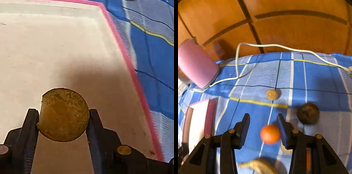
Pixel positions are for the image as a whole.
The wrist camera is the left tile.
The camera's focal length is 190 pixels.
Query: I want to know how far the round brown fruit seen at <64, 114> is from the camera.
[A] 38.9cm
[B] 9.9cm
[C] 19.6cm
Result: [B]
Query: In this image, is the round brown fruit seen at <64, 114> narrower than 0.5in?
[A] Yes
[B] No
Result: [B]
